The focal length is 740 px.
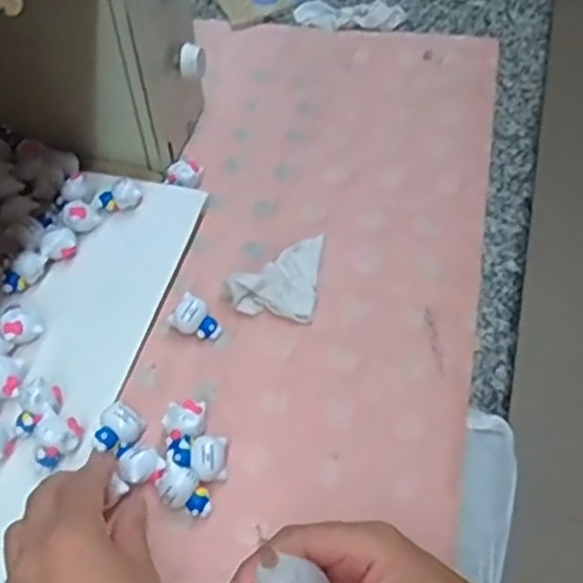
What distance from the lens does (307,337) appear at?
496 millimetres

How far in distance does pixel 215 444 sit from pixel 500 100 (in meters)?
0.425

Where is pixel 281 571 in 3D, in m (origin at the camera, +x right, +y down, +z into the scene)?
(-0.004, 0.110, 0.282)

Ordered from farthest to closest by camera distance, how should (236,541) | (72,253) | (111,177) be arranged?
(111,177) → (72,253) → (236,541)

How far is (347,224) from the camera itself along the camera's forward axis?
56.1cm

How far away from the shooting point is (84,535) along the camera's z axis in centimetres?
32.7

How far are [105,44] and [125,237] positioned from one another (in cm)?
13.5

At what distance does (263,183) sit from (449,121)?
0.173 meters

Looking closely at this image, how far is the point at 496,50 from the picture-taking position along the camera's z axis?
0.727 meters

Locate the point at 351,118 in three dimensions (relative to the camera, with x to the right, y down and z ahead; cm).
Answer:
(5.2, -15.0, 65.2)

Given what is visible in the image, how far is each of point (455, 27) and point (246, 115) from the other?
9.95 inches

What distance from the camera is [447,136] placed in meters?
0.631

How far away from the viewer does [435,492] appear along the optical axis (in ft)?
1.380

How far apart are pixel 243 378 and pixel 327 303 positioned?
0.083 metres

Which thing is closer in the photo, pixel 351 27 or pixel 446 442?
pixel 446 442

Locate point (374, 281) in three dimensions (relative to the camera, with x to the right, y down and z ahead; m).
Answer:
(0.058, -0.006, 0.522)

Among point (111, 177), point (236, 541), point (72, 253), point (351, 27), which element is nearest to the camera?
point (236, 541)

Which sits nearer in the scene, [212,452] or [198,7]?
[212,452]

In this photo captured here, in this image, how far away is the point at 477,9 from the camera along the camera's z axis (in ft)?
2.560

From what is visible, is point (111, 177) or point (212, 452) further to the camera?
point (111, 177)

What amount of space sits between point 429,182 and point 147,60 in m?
0.234

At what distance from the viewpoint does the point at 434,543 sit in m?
0.399

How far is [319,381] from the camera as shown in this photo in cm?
47.1
